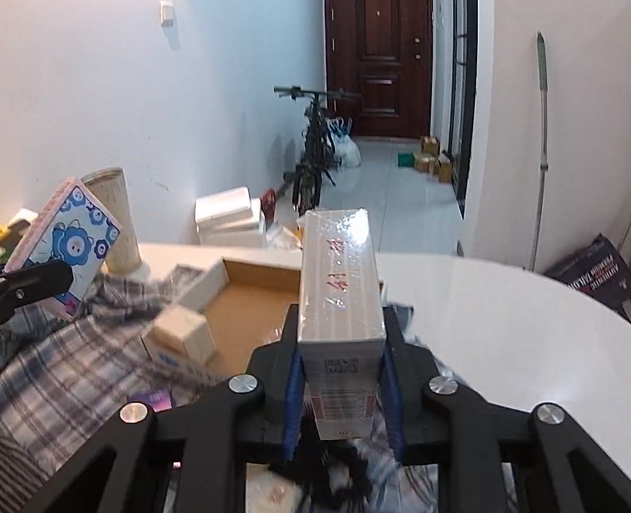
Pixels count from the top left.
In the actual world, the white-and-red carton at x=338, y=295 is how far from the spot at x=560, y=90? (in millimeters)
1561 mm

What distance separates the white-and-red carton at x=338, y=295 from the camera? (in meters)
0.10 m

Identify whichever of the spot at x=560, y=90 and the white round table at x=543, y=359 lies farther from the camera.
the spot at x=560, y=90

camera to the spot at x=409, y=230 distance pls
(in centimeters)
221 cm

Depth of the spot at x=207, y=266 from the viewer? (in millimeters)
583 mm

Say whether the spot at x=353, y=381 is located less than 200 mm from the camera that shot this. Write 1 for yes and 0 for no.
1

